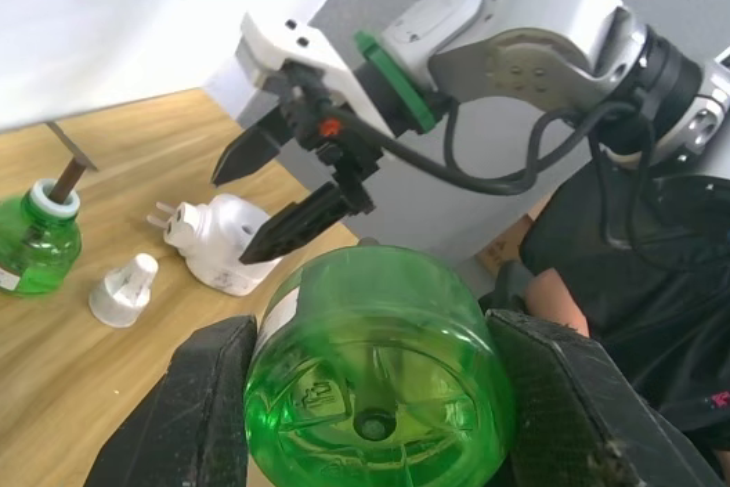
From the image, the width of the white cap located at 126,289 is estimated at 2.5 centimeters.
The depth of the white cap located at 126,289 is 27.6 centimeters.
